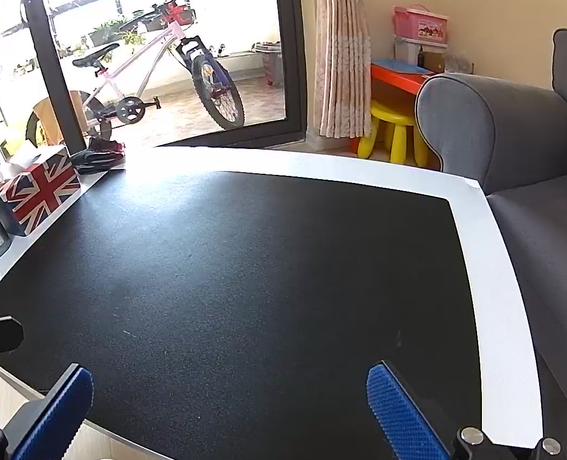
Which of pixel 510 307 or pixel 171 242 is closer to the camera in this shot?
pixel 510 307

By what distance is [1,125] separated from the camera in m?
2.086

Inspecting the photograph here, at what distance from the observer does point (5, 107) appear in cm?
206.0

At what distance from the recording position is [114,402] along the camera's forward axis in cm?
24.3

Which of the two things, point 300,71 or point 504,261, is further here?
point 300,71

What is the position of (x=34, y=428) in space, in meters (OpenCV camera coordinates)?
(-0.063, 0.051, 0.056)

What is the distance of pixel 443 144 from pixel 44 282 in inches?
30.08

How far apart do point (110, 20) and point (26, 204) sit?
138.2 cm

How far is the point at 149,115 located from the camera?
162.6cm

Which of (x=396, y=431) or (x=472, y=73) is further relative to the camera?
(x=472, y=73)

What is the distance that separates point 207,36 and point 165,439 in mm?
1795

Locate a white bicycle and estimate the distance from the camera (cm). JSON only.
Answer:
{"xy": [147, 68], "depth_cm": 150.6}

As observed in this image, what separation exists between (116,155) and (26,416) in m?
0.669

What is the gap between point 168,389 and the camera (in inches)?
10.18

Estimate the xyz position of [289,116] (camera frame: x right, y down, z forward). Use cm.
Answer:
(4.8, -58.5, 164.2)

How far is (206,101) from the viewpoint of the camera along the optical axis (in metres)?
1.560

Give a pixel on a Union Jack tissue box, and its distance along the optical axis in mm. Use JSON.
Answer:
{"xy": [40, 195], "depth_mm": 473}

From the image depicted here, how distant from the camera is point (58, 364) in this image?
268 millimetres

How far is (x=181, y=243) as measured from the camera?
1.375ft
